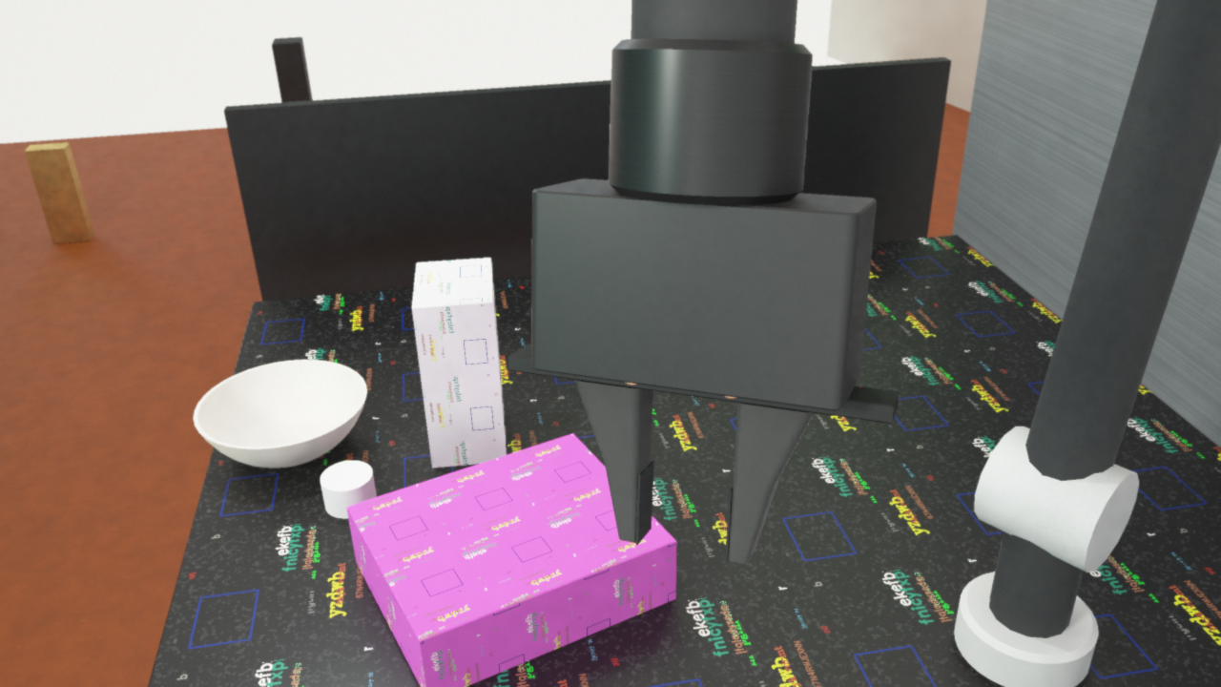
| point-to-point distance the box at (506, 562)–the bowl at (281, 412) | 0.367 meters |
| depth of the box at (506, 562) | 0.717 meters |
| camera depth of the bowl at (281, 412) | 0.982 meters |
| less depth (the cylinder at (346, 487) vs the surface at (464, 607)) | The surface at (464, 607) |
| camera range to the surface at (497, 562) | 0.718 meters |
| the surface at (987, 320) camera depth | 1.135 meters |
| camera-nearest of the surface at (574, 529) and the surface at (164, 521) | The surface at (574, 529) |
